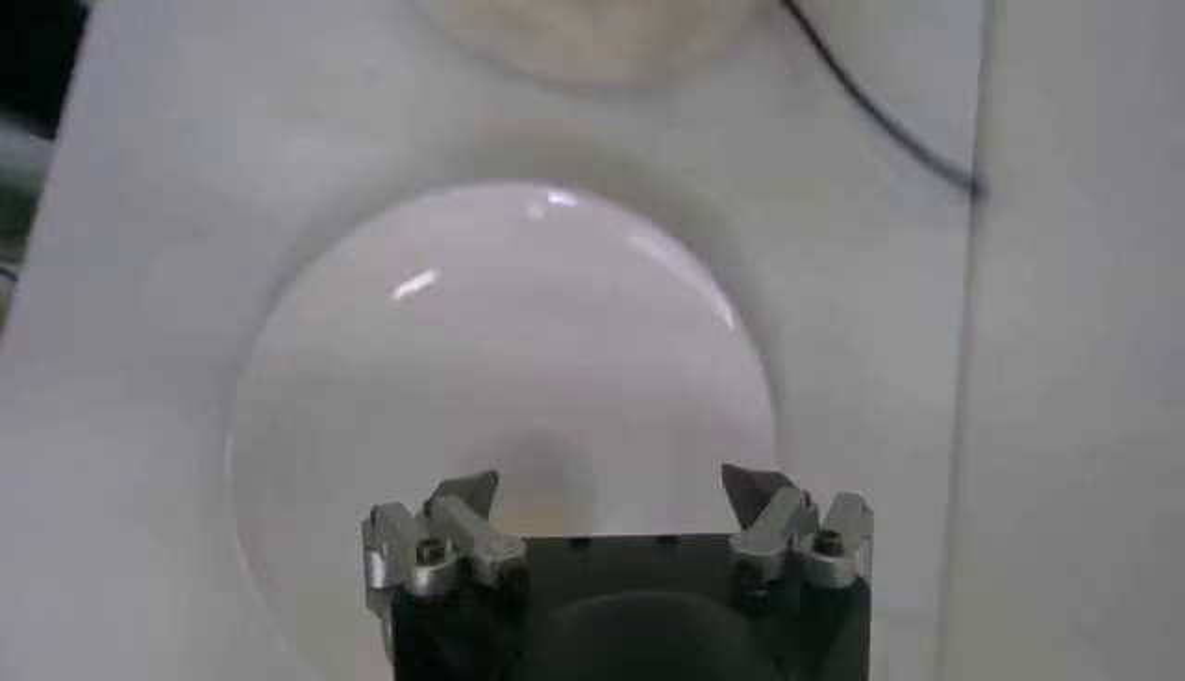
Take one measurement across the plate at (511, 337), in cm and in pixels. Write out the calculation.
Real span ≈ 31.2 cm
Edges: (233, 506), (726, 299)
Span in pixels = √((726 - 233)² + (506 - 299)²) = 535 px
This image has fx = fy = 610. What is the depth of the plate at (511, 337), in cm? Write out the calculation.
Distance = focal length × real span / span in pixels = 610 × 31.2 / 535 = 35.6 cm
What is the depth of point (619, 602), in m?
0.140
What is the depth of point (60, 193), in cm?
34.6
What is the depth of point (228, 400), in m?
0.352
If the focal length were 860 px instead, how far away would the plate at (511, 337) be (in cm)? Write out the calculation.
Distance = focal length × real span / span in pixels = 860 × 31.2 / 535 = 50.2 cm
